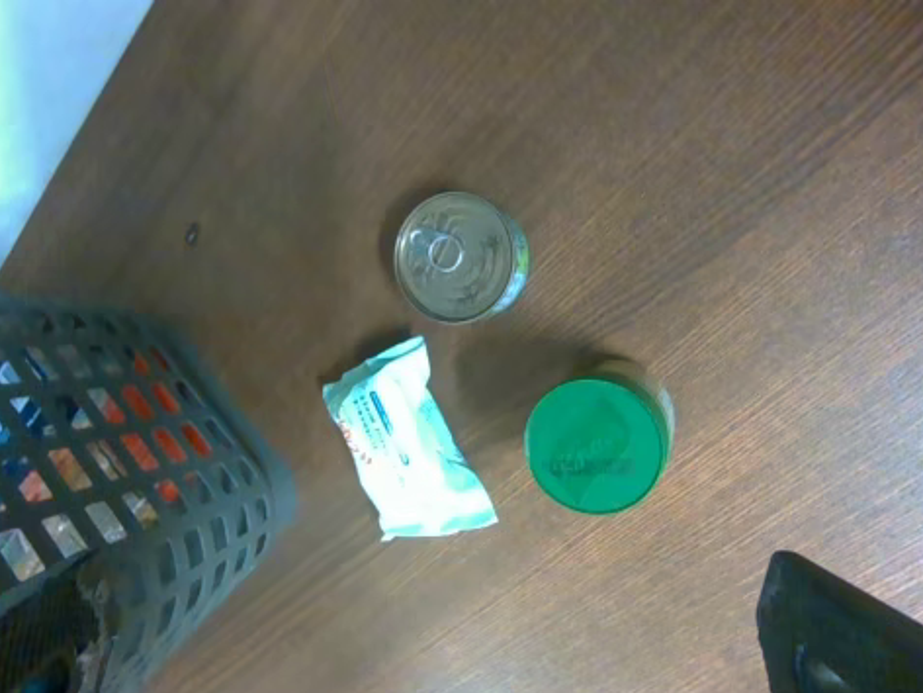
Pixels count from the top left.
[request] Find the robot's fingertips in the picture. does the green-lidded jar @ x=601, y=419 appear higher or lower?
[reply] The green-lidded jar @ x=601, y=419 is higher in the picture.
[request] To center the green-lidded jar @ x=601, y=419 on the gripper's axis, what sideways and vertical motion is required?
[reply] Go 7.3 cm right and 8.1 cm down.
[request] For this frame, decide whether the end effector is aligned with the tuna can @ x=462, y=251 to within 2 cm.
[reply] no
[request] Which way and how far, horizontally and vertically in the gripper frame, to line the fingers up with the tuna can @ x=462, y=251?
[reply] It's 1.0 cm right and 2.9 cm down in the gripper's frame.
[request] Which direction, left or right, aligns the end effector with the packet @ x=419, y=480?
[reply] Should be left.
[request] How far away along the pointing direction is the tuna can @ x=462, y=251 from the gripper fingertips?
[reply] Close to 28.6 cm.
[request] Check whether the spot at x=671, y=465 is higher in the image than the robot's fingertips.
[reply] Yes.
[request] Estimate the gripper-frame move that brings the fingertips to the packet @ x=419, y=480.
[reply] In the end effector's own frame, reaching the packet @ x=419, y=480 takes a move of 1.5 cm left, 15.9 cm down and 24.4 cm forward.
